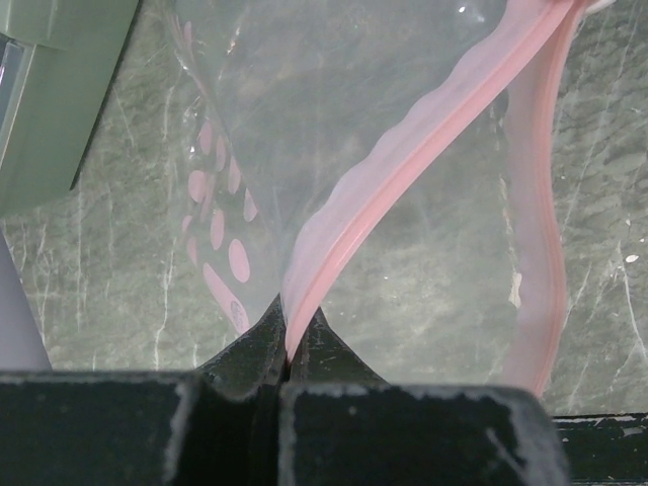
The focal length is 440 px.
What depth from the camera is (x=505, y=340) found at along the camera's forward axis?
14.65 inches

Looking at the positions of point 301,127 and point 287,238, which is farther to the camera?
point 287,238

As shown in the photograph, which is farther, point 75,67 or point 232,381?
point 75,67

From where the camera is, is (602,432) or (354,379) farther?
(602,432)

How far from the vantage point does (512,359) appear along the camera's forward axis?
1.229 ft

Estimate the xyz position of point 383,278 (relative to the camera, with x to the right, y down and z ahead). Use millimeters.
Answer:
(52, 31, 383)

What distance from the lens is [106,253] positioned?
1.452 feet

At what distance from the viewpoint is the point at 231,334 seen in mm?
433

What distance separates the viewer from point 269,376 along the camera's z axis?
3.09 inches

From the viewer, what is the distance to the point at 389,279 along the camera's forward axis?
0.382 metres

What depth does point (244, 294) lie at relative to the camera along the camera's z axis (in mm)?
419

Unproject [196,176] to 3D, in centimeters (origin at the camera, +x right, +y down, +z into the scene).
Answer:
(-11.7, -6.1, 40.0)

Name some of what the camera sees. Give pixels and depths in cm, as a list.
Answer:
- table [640, 233]: 33.0 cm
- lidded box [43, 101]: 32.1 cm
- zip-top bag [345, 91]: 35.3 cm

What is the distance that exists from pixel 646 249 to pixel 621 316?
0.056 meters

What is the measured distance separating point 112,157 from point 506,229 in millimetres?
361

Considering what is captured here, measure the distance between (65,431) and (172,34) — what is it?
0.409 meters

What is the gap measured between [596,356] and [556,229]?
114 mm

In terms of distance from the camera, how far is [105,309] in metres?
0.460
